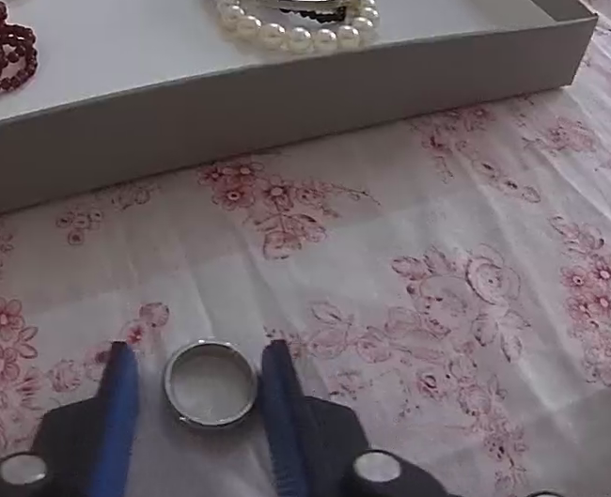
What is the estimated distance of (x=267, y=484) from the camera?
114 millimetres

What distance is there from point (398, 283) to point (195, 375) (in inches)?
2.27

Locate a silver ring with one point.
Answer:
(209, 385)

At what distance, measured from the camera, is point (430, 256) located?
0.157 m

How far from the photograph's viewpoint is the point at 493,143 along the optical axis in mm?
190

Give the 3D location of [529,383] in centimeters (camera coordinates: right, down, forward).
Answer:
(5.8, 3.4, 13.7)

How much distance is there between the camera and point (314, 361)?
0.133 metres

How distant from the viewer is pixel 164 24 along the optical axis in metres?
0.204

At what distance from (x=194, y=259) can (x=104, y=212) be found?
29mm

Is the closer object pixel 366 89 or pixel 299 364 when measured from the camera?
pixel 299 364

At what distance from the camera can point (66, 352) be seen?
0.124 m

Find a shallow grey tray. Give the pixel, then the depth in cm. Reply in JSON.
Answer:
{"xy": [108, 153], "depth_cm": 14.1}

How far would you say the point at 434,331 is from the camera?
143mm

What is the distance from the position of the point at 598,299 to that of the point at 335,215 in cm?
8.4

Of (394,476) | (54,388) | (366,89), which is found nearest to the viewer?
(394,476)

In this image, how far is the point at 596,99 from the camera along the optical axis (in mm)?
219

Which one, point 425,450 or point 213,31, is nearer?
point 425,450

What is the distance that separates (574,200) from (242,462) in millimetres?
136

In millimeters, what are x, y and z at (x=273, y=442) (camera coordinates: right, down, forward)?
(-5, 36, 102)

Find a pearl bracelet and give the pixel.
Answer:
[296, 31]
